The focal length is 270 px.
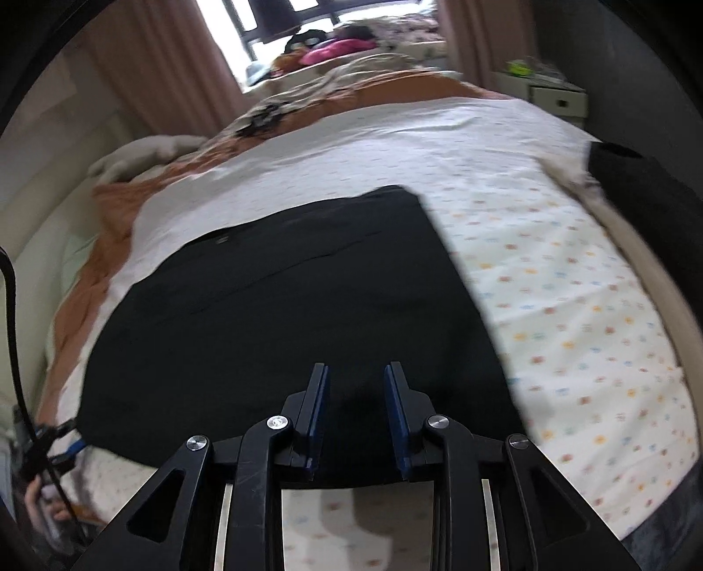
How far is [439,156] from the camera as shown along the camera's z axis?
1.320 feet

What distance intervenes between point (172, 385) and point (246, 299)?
0.134m

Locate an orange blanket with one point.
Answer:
(109,207)

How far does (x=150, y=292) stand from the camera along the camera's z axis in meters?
0.389

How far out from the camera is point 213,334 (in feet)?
0.900

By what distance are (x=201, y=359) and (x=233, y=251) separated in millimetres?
184

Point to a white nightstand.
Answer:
[558,97]

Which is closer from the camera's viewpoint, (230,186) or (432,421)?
(432,421)

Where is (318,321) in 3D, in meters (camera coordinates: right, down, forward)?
(-0.034, 0.018, 0.240)

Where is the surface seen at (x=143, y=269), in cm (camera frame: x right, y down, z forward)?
(-53.8, -8.1, 53.2)

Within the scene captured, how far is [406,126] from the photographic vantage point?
51.1 cm

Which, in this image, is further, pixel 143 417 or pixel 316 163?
pixel 316 163

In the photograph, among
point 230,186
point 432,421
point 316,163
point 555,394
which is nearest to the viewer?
point 432,421

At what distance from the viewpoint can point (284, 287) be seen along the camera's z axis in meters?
0.284

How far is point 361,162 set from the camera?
46.4 centimetres

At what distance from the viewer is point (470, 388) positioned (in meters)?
0.167

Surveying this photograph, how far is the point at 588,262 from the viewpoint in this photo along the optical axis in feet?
0.644

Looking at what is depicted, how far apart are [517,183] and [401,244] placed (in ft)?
0.682

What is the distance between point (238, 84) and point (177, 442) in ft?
5.416
